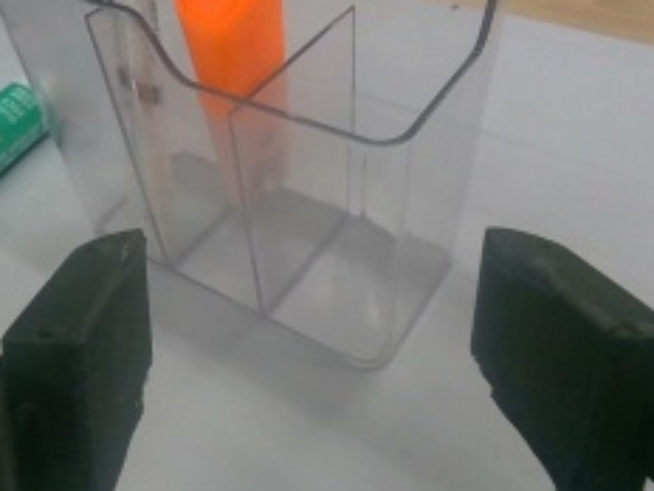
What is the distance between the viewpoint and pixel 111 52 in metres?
0.151

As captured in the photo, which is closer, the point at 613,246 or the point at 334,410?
the point at 334,410

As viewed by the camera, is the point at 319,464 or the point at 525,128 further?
the point at 525,128

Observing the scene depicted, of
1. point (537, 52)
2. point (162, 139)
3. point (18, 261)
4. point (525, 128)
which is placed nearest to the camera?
point (162, 139)

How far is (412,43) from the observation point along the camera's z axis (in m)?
0.178

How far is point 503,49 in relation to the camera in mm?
316

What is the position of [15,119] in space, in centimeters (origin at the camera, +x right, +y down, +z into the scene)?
(-13.3, -5.4, 25.4)

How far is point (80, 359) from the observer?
69 mm

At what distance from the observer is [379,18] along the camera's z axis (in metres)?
0.178

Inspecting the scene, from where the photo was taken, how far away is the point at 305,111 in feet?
0.570

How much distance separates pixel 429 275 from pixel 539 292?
0.103 metres

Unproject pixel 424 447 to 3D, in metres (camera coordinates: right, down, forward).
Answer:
(0.027, 0.057, 0.173)

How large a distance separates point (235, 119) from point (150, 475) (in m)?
0.101

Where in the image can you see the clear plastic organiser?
[263,122]

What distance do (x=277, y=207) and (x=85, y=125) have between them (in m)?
0.070

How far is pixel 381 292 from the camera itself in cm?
16.2

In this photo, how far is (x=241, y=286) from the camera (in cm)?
19.7
